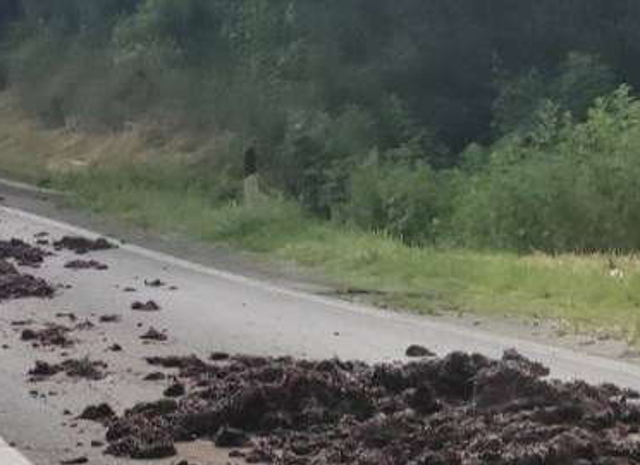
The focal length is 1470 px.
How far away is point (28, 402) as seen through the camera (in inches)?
347

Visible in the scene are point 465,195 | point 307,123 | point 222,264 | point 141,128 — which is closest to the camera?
point 222,264

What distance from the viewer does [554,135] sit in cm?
2101

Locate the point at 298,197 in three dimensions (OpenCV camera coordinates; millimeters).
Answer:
(-337, -559, 23799)

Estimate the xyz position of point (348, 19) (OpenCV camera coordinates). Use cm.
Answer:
(53, -383, 2701)

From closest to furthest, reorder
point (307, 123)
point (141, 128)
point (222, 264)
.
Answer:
point (222, 264)
point (307, 123)
point (141, 128)

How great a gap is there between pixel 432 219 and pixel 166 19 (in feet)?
48.3

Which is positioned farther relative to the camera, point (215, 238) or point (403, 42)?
point (403, 42)

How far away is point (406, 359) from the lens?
963 centimetres

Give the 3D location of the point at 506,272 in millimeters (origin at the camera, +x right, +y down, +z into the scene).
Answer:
(1730, 372, 13597)

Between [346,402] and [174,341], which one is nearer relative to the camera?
[346,402]

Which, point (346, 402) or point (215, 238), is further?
point (215, 238)

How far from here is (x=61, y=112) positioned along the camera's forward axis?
128 feet

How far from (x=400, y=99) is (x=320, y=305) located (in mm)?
13407

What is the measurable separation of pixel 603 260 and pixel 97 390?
22.9 ft

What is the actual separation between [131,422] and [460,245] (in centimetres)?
1063

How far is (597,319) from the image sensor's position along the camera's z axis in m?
11.2

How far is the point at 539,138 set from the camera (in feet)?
68.3

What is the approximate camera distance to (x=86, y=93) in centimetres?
3783

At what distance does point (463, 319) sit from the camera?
1171cm

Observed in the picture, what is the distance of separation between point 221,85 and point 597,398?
77.4ft

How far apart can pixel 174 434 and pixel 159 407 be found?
57 centimetres

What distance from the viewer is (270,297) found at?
13366 mm
